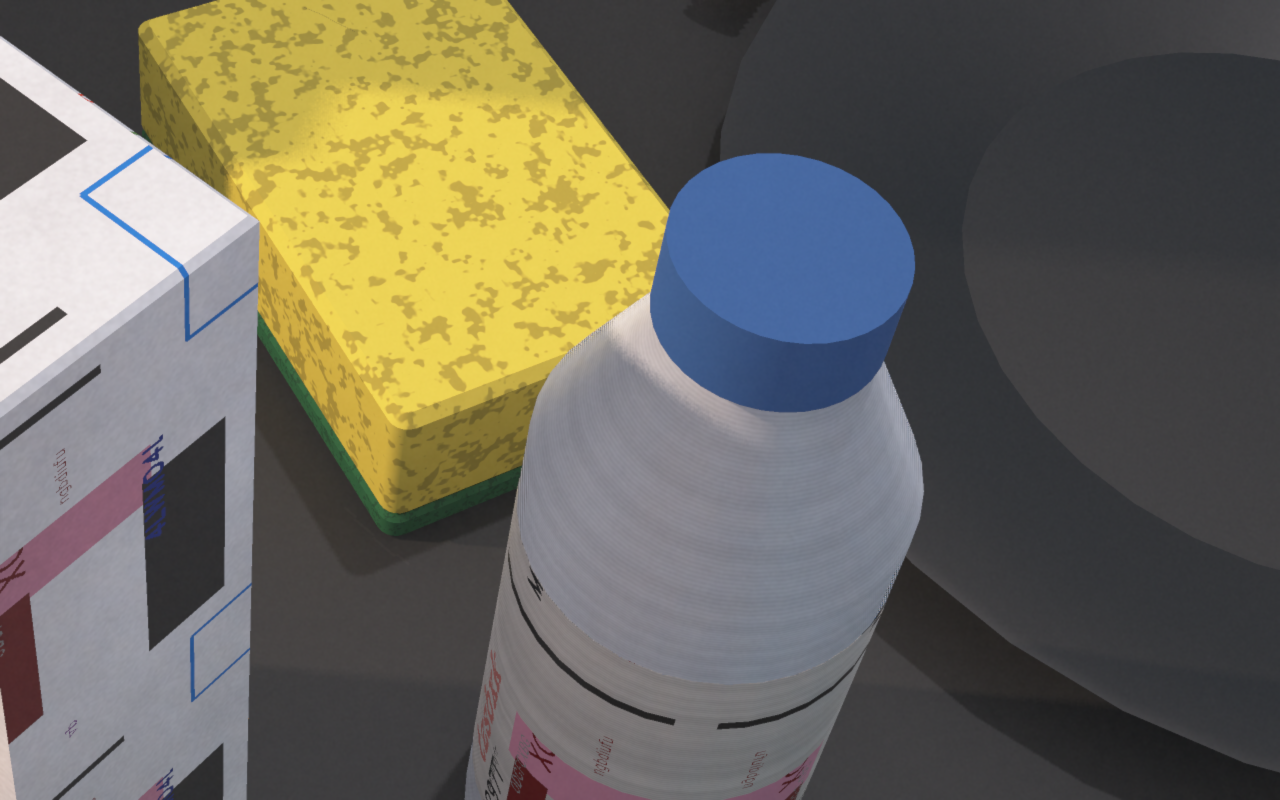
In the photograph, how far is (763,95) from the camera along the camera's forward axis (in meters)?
0.461

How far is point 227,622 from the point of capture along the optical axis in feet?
0.875

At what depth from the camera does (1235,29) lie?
1.679 ft

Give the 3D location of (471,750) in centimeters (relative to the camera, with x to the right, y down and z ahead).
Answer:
(-2.7, 5.7, 36.6)

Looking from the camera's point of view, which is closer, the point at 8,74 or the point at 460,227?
the point at 8,74

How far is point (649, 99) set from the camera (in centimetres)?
47.9

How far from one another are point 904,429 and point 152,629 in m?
0.101

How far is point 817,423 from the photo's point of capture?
274mm

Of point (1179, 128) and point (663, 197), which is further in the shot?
point (1179, 128)

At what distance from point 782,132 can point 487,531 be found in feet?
0.357

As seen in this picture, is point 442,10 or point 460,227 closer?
point 460,227

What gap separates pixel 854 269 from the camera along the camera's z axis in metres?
0.267

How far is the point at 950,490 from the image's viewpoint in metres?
0.409

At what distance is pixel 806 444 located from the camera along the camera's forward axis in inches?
10.80

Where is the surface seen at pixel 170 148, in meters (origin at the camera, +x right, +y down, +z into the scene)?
(-0.089, -0.048, 0.430)

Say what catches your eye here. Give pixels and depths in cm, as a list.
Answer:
- sponge [407,221]: 40.1 cm

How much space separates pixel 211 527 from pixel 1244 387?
26.1cm

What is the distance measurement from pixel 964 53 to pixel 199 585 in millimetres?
280
